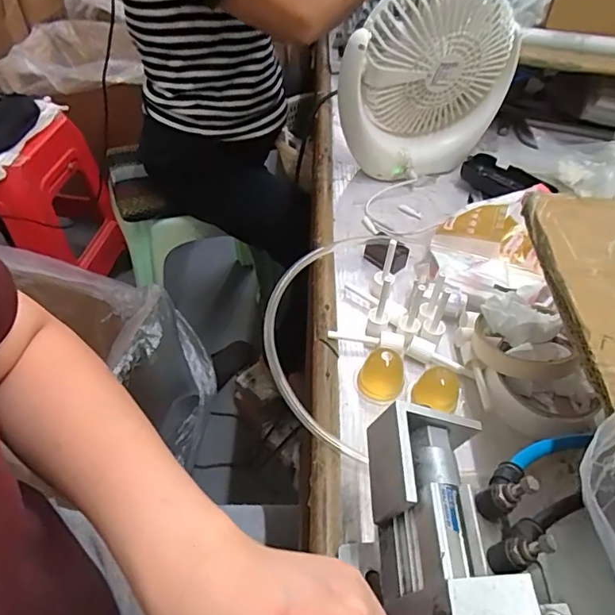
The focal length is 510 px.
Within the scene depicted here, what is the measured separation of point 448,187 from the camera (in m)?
0.631

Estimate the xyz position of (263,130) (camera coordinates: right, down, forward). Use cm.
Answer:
(-8.1, -32.9, 95.5)

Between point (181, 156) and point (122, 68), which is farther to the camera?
point (122, 68)

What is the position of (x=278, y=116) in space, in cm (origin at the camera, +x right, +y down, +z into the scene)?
(-5.6, -37.0, 99.4)

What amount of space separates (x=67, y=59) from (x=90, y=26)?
22.8 cm

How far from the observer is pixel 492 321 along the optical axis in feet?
1.363

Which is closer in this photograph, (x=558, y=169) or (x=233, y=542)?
(x=233, y=542)

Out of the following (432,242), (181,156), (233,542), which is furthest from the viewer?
(181,156)

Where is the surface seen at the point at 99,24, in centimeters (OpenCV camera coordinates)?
(-67.6, -91.9, 168.5)

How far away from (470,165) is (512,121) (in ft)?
0.716

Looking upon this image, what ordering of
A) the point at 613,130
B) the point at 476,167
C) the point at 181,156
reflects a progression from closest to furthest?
the point at 476,167, the point at 613,130, the point at 181,156

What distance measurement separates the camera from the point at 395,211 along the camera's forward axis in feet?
1.931

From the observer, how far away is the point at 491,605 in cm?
21.2

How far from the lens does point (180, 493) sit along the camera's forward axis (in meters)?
0.242

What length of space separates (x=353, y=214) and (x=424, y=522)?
1.279 feet

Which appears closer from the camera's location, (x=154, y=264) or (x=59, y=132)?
(x=154, y=264)

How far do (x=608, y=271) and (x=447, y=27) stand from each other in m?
0.313

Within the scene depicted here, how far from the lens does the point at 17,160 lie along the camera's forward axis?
1.063 meters

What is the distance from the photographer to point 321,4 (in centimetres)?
93.6

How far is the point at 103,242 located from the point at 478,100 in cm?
117.7

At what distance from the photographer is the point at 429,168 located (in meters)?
0.621

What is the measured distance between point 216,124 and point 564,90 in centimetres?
57.5

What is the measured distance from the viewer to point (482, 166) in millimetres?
626
